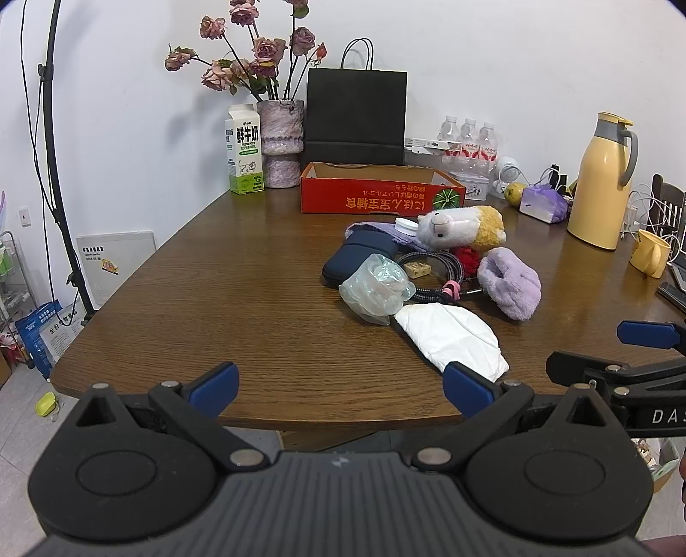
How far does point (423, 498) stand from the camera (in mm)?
46

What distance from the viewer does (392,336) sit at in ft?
0.968

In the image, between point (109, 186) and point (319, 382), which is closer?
point (319, 382)

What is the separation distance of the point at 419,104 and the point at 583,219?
55.2cm

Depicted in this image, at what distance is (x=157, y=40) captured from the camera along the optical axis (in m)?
0.658

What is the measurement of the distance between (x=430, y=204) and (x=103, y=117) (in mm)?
1100

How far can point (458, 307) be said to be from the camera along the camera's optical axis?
1.000 ft

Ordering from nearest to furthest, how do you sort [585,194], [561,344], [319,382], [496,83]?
1. [319,382]
2. [561,344]
3. [585,194]
4. [496,83]

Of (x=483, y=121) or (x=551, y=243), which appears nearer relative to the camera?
(x=551, y=243)

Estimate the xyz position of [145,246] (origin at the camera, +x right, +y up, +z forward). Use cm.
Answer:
(-71.2, 14.2, 100.2)

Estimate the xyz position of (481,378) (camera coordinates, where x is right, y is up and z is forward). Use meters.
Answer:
(0.055, -0.036, 0.113)

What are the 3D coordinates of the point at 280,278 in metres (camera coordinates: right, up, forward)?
(-0.074, 0.008, 0.390)

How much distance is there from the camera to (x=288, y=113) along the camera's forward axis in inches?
28.06

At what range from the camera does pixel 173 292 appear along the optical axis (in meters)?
0.354

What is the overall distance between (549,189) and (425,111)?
417 millimetres

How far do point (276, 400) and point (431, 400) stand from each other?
0.386 feet

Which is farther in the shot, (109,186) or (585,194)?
(109,186)

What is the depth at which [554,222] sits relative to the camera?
674 millimetres

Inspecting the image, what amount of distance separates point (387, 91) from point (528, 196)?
44.5 centimetres

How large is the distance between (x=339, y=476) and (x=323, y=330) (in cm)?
25.1

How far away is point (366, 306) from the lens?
28.9 centimetres

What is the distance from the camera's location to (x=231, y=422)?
210 mm

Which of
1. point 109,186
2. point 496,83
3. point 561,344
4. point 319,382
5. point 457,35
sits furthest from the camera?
point 109,186
